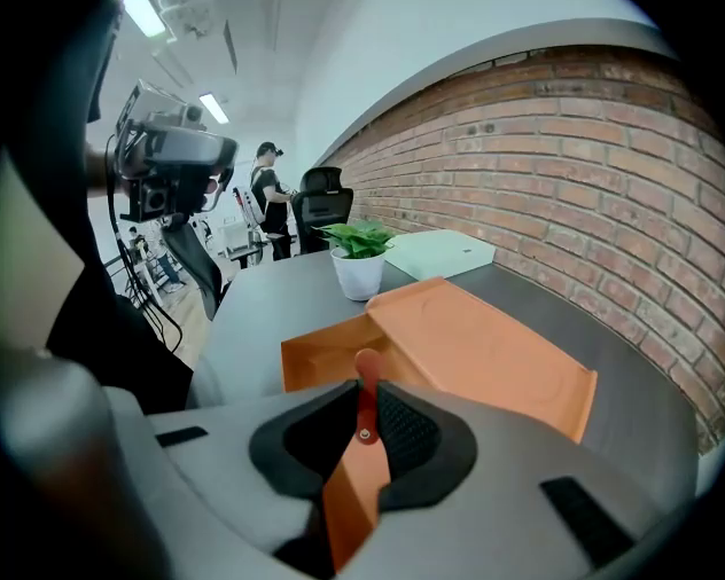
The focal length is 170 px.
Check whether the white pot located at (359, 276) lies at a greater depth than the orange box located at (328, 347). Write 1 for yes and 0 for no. 1
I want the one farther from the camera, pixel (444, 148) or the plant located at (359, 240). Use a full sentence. Of pixel (444, 148) and the plant located at (359, 240), the one sitting further away is pixel (444, 148).
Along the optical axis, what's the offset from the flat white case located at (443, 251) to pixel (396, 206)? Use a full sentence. Taking the flat white case located at (443, 251) as the reference, pixel (396, 206) is farther away by 51.8 cm.
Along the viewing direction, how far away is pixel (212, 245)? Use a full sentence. The depth of pixel (212, 245) is 298.7 cm.
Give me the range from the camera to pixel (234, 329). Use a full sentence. Along the camera's viewing axis, pixel (234, 329) is 30.9 cm out.
